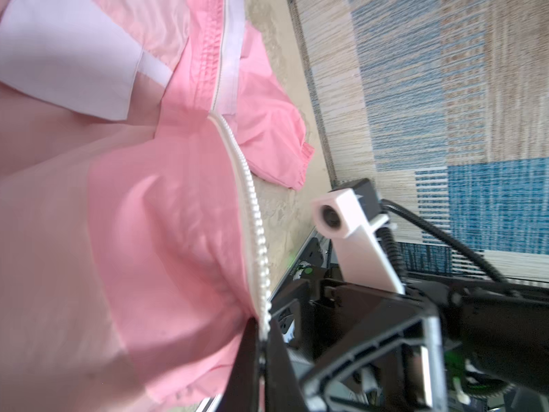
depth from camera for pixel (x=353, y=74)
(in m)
0.532

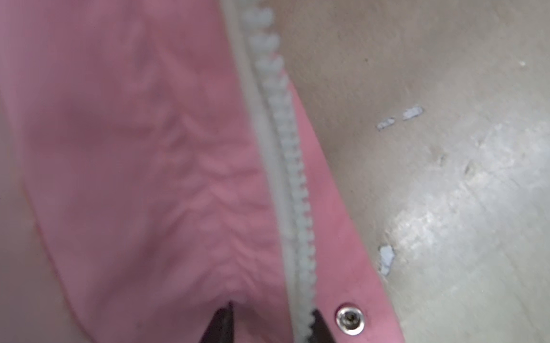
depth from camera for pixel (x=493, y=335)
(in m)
0.124

